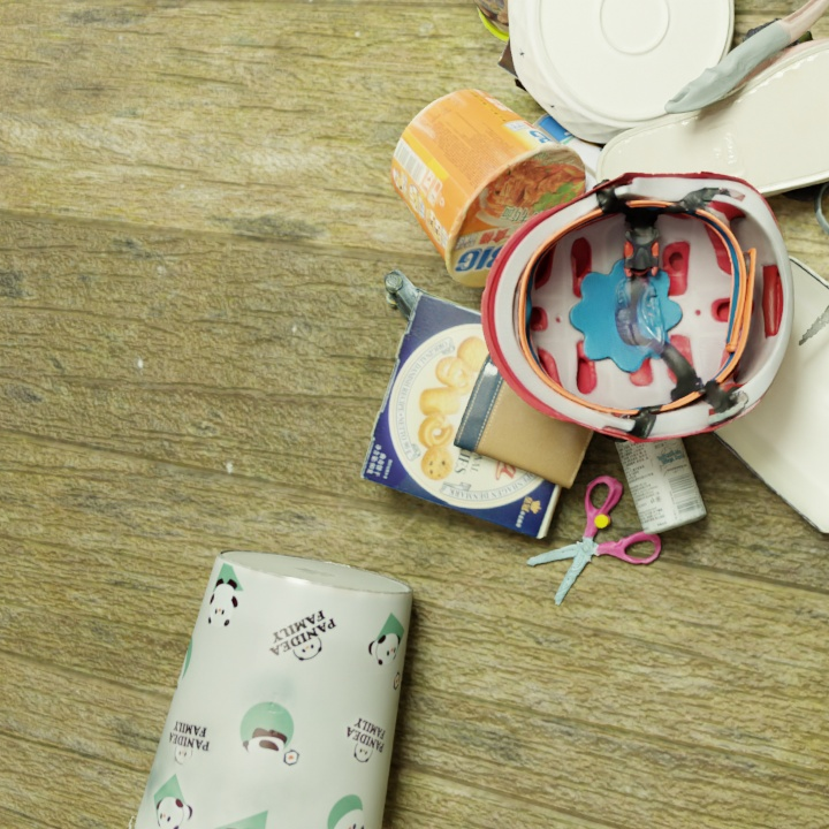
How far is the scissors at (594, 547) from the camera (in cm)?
97.7
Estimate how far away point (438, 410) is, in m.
0.95
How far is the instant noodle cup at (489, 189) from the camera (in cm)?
92.6
